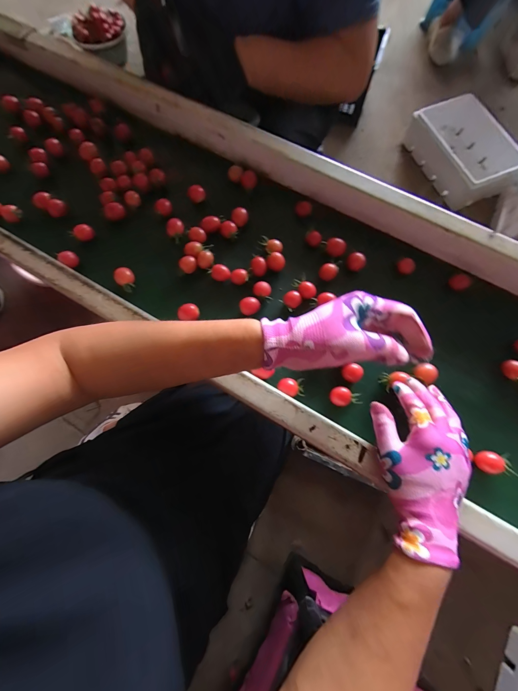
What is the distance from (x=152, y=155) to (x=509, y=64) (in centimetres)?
182.4

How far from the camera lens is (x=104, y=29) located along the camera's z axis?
1.188m

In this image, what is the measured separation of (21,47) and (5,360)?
2.339ft

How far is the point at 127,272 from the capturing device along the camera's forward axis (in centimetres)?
41.8

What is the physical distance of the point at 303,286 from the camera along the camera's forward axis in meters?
0.400

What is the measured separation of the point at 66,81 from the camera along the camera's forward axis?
58.1 centimetres

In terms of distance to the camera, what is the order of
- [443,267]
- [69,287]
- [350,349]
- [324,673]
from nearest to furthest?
[350,349]
[324,673]
[69,287]
[443,267]

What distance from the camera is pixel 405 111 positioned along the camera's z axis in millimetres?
1188

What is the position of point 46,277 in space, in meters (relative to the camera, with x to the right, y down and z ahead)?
(-0.290, -0.092, 0.377)

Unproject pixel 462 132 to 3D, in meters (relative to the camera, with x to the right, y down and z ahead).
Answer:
(0.852, -0.892, 1.150)

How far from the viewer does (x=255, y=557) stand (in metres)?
0.793

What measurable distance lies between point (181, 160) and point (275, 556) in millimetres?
981

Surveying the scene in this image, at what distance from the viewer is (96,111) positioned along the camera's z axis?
1.688 feet

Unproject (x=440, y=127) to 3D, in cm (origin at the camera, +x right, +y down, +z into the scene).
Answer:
(75.8, -90.9, 114.6)

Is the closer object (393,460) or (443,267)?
(393,460)

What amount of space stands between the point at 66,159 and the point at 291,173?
407 millimetres

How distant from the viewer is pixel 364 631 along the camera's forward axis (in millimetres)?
240

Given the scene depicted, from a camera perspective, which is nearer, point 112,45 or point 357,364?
point 357,364

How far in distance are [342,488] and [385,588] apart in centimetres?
63.0

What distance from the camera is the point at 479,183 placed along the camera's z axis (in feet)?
3.170

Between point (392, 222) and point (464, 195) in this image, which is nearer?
point (392, 222)

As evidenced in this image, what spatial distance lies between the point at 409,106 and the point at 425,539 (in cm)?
165.0

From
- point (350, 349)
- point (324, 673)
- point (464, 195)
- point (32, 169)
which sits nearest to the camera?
point (350, 349)
